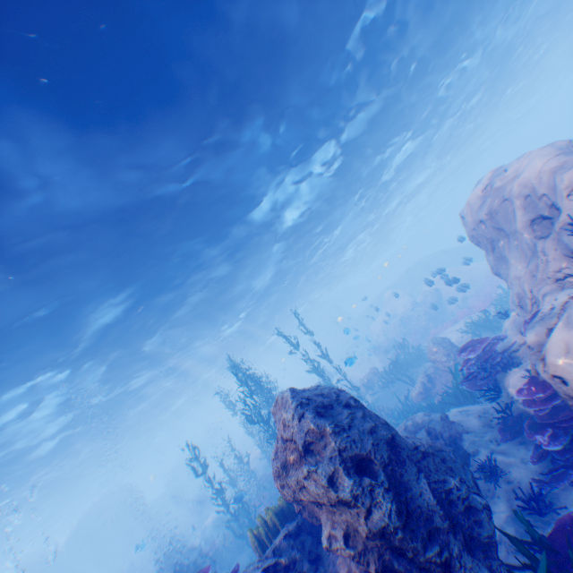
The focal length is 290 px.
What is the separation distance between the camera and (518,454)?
6137mm

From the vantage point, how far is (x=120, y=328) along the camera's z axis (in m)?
15.0

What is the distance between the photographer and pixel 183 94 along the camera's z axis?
8203 mm

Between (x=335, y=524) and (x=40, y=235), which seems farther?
(x=40, y=235)

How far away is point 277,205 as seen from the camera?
16328 millimetres

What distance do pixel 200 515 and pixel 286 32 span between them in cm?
3842

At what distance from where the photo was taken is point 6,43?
17.5 feet

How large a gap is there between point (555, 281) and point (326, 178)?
13.2 m

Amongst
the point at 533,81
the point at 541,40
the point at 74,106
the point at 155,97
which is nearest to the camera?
the point at 74,106

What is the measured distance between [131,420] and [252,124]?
29906 millimetres

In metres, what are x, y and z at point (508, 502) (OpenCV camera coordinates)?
(4.25, 4.13, 5.48)

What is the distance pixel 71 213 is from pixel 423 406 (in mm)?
14549

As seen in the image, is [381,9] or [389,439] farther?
[381,9]

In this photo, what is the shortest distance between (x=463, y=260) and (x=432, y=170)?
2369 centimetres

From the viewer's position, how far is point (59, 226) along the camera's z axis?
28.5ft

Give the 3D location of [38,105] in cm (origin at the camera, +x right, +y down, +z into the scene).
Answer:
(-545, -398, 629)

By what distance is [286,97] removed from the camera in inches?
426

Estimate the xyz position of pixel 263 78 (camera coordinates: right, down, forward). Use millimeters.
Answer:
(-761, -6936, 9547)

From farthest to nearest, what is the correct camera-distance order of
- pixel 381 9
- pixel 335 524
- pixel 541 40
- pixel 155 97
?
pixel 541 40 > pixel 381 9 > pixel 155 97 > pixel 335 524

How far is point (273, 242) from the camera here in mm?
19594

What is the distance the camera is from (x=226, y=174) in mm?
11750

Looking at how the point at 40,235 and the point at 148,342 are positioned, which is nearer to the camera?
the point at 40,235

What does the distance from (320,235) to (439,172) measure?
77.1 feet
